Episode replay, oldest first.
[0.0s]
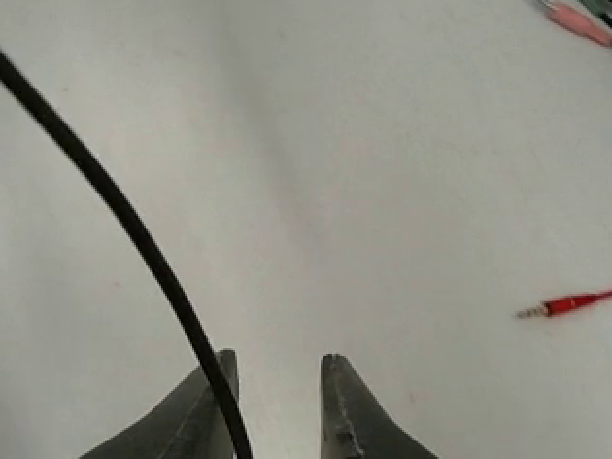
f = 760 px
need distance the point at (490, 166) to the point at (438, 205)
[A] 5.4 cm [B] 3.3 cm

[B] 3.3 cm

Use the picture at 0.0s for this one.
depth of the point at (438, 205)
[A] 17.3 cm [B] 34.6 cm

[B] 34.6 cm

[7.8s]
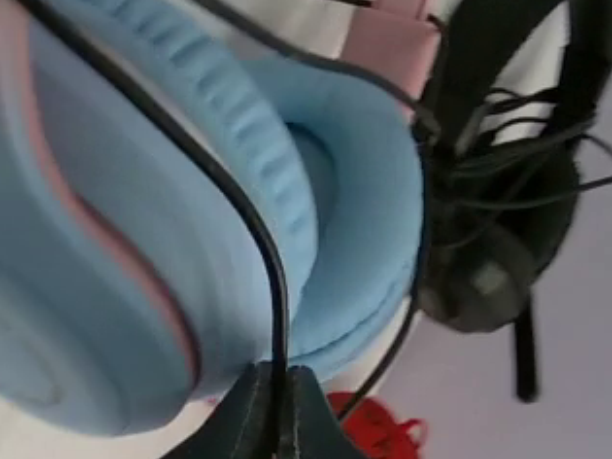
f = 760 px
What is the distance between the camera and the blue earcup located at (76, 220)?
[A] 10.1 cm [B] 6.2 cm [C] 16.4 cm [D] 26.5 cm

[A] 10.1 cm

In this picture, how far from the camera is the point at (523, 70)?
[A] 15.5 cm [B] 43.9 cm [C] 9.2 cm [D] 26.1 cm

[B] 43.9 cm

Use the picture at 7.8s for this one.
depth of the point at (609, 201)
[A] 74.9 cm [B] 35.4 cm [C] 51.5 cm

[C] 51.5 cm

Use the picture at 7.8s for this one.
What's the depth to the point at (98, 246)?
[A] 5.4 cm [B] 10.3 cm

[B] 10.3 cm

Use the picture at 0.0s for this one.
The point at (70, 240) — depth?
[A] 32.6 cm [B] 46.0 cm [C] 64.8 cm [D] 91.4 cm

[A] 32.6 cm

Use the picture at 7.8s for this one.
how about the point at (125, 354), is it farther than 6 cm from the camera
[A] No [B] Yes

[B] Yes

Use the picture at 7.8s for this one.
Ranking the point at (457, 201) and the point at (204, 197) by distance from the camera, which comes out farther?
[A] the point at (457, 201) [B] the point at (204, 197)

[A] the point at (457, 201)

